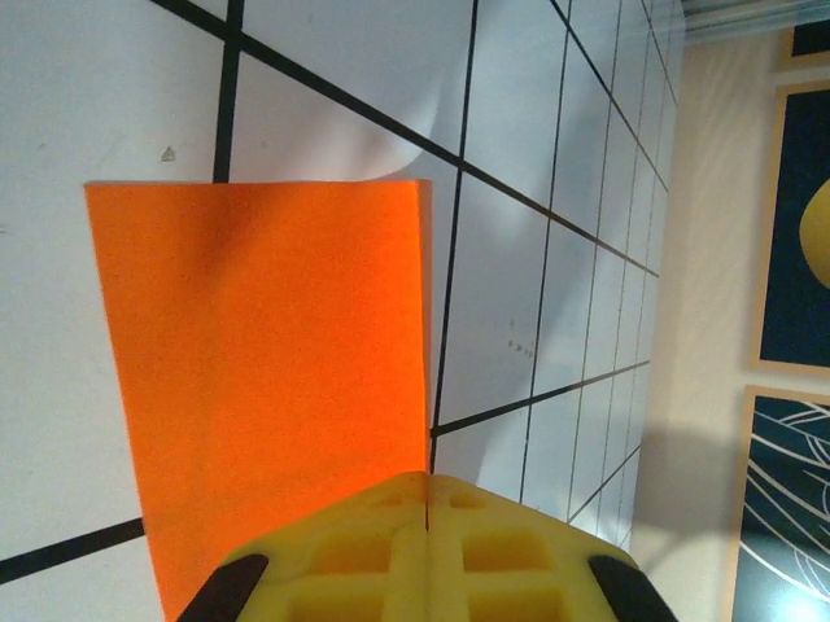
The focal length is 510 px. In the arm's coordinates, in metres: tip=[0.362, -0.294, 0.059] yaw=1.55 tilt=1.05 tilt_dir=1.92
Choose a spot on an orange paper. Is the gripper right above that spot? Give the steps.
Orange paper: pixel (266, 303)
Spot straight below the gripper: (252, 448)
Error right in the picture ≈ 0.004 m
Error up in the picture ≈ 0.033 m
Picture right, in the arm's axes = (cos(yaw), sin(yaw)) = (cos(1.55), sin(1.55)) = (0.021, 1.000)
Picture up, in the arm's axes = (-sin(yaw), cos(yaw)) = (-1.000, 0.021)
Move = error right × picture right + error up × picture up = 0.004 × (0.021, 1.000) + 0.033 × (-1.000, 0.021) = (-0.033, 0.005) m
Target = tip + move = (0.362, -0.294) + (-0.033, 0.005) = (0.329, -0.289) m
Distance to move = √((-0.033)² + 0.005²) = 0.033 m
Lined up (within 0.02 m)? 0.033 ≥ 0.02, so no
